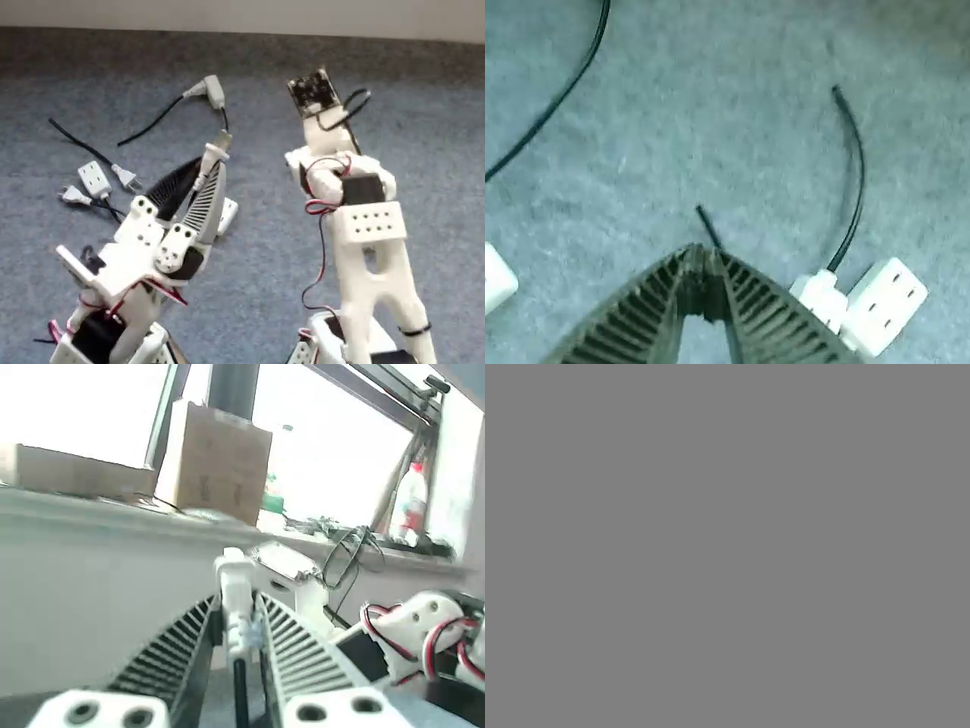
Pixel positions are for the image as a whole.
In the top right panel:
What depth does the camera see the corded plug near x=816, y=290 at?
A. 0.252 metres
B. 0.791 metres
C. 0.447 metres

A.

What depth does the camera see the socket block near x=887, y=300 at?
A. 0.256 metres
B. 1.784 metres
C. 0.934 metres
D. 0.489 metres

A.

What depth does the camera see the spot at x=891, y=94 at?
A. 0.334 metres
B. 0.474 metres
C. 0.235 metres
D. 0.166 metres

A.

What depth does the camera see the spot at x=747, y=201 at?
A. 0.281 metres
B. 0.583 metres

A.

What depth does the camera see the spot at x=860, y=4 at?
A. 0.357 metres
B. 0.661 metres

A.

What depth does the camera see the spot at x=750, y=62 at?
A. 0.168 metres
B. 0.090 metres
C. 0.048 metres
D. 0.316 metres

D.

